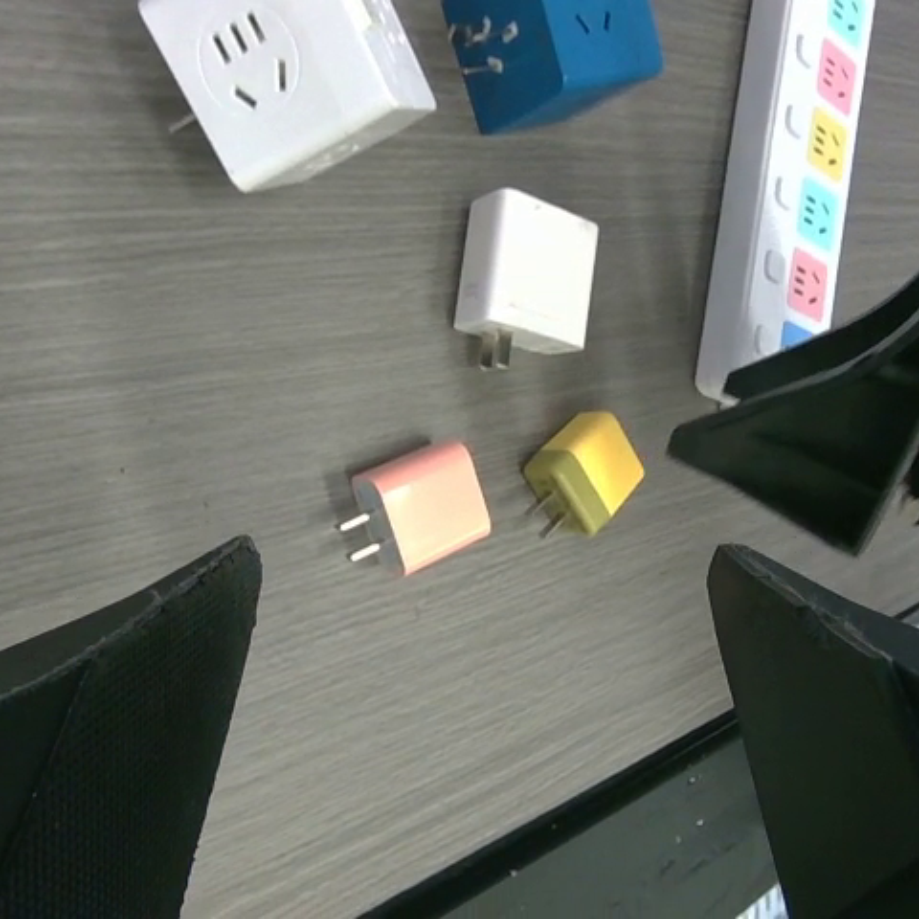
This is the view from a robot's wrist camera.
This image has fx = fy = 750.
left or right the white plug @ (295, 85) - Left.
